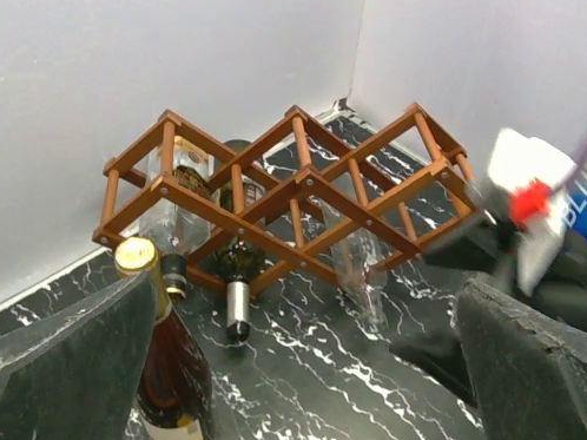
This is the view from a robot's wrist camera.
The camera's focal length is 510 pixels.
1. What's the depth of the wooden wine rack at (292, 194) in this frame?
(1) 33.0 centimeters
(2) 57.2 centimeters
(2) 57.2 centimeters
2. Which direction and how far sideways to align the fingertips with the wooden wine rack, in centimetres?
1.7 centimeters left
